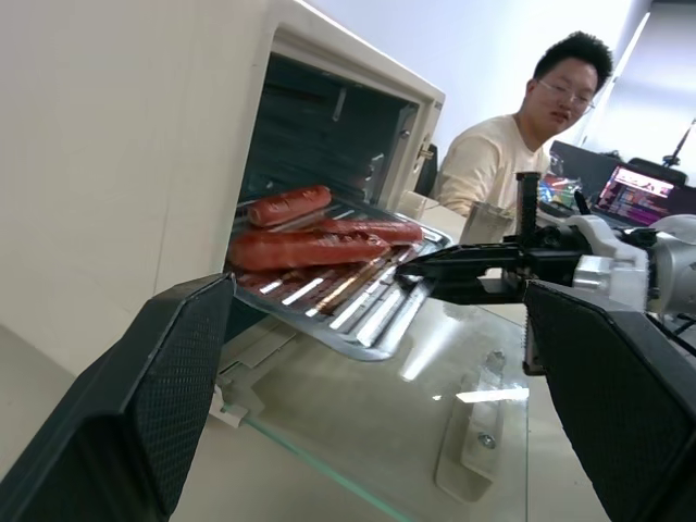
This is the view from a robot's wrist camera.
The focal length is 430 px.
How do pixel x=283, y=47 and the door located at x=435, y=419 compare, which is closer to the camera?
pixel x=283, y=47
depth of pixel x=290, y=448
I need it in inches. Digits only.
8.7
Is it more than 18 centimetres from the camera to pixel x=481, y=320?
Yes
